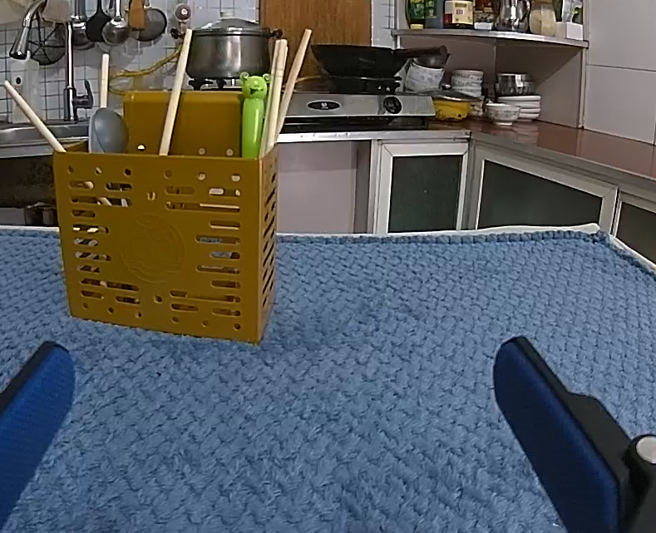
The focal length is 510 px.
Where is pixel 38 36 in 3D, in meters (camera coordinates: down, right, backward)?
(-0.720, -0.929, -1.333)

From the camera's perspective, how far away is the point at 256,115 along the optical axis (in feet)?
1.193

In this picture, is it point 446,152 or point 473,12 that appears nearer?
point 446,152

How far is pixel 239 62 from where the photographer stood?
1299 mm

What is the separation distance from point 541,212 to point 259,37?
90.0 centimetres

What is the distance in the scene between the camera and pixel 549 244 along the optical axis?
56.5 cm

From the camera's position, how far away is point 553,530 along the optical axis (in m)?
0.205

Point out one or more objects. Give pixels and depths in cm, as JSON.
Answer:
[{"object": "towel", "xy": [362, 436], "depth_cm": 27.3}, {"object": "wok", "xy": [375, 60], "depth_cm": 143.3}, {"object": "grey spoon", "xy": [107, 130], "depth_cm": 35.5}, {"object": "green frog-topped utensil", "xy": [254, 114], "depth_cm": 36.3}]

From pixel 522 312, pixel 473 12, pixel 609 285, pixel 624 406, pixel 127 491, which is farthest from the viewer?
pixel 473 12

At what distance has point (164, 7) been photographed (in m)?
1.490

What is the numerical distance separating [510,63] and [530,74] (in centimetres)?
12.2

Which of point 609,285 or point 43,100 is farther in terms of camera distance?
point 43,100

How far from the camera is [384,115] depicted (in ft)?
4.582

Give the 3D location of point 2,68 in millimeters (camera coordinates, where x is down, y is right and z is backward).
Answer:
(-636, -1092, -1369)

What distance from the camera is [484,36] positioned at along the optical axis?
159.9cm

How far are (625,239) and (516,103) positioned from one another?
92.5 centimetres

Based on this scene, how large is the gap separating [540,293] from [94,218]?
0.382m

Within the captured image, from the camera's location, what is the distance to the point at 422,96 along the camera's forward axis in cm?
143.8
